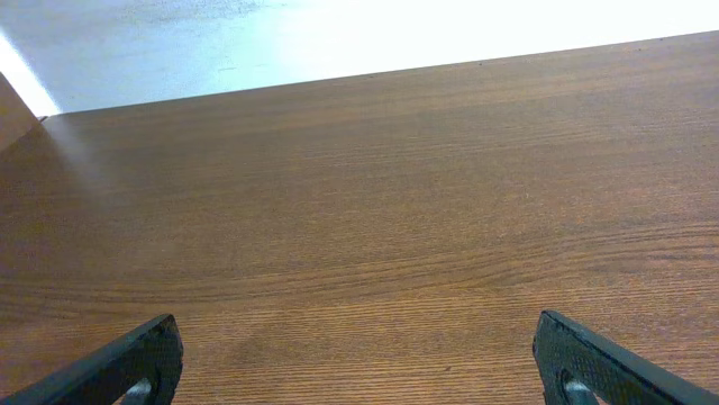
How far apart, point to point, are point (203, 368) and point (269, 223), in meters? roughly 0.141 m
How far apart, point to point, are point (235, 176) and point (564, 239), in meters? roughly 0.340 m
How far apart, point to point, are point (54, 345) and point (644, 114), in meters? roughly 0.613 m
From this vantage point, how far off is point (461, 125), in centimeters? roughly 44.2 cm
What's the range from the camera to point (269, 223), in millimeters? roughly 352 mm
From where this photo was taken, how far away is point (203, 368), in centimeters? roughly 24.9 cm
